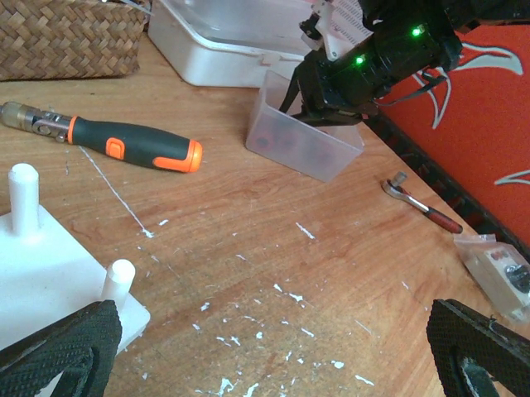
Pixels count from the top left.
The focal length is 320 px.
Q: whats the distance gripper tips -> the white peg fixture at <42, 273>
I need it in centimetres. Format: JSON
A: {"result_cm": 18.1}
